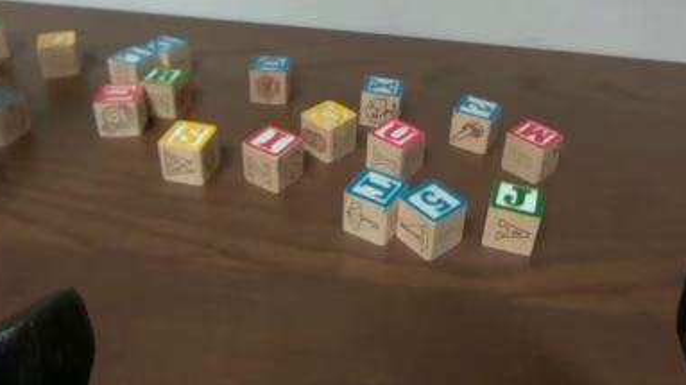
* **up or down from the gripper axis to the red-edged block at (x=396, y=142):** Down.
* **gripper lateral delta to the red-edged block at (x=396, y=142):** 17 mm right.
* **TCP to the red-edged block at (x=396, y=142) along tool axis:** 278 mm.
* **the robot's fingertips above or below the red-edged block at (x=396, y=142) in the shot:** Below.
